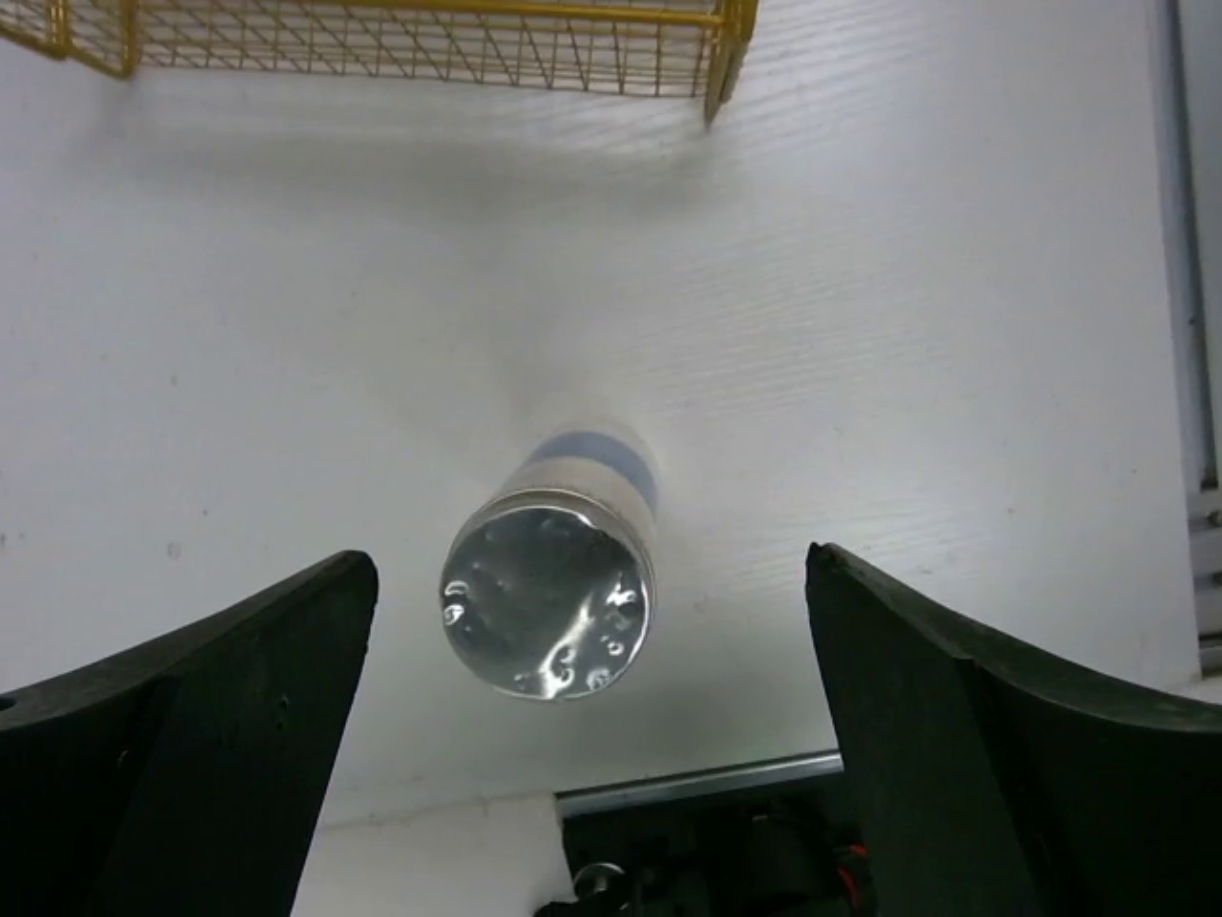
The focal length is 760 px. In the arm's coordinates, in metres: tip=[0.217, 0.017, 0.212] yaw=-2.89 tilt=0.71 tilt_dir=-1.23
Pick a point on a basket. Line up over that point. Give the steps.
Basket: pixel (596, 46)
Spot straight below the gripper: (610, 503)
Error right in the picture ≈ -0.015 m
Error up in the picture ≈ 0.163 m
Picture right, in the arm's axes = (cos(yaw), sin(yaw)) = (cos(-2.89), sin(-2.89)) = (-0.969, -0.249)
Picture up, in the arm's axes = (-sin(yaw), cos(yaw)) = (0.249, -0.969)
Move = error right * picture right + error up * picture up = -0.015 * (-0.969, -0.249) + 0.163 * (0.249, -0.969) = (0.055, -0.154) m
Goal = tip + move = (0.217, 0.017) + (0.055, -0.154) = (0.272, -0.137) m
Length of the move = sqrt(0.055^2 + (-0.154)^2) = 0.164 m
Lined up before the move (within 0.02 m)? 0.164 >= 0.02, so no
